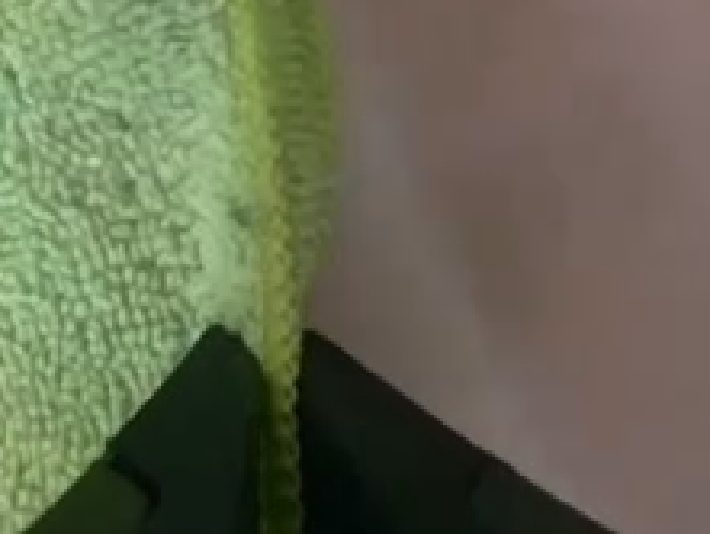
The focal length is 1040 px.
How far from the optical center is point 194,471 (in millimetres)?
73

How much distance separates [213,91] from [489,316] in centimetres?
4.2

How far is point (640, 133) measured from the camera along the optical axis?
130 millimetres

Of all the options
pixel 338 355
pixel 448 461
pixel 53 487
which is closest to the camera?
pixel 448 461

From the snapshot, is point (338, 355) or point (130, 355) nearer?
point (338, 355)

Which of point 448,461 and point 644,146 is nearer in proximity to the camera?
point 448,461

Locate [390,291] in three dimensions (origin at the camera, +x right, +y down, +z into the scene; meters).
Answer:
(0.004, 0.003, 0.127)

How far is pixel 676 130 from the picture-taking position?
0.130 m

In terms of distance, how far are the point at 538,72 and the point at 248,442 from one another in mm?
68

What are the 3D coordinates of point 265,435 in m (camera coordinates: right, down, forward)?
(-0.008, 0.014, 0.090)

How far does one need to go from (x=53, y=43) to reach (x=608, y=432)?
81 mm

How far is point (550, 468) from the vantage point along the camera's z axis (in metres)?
0.127

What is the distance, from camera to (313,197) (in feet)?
0.417

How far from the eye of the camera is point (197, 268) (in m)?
0.124

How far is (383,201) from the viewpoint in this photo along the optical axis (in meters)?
0.128

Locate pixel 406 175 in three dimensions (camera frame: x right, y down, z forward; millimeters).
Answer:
(6, -11, 128)

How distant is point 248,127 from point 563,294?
0.042m

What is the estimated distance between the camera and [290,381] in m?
0.093

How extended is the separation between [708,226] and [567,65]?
25mm

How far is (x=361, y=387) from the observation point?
0.301 ft

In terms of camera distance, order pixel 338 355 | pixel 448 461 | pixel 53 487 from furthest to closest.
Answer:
pixel 53 487
pixel 338 355
pixel 448 461

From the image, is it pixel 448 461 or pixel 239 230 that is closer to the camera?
pixel 448 461
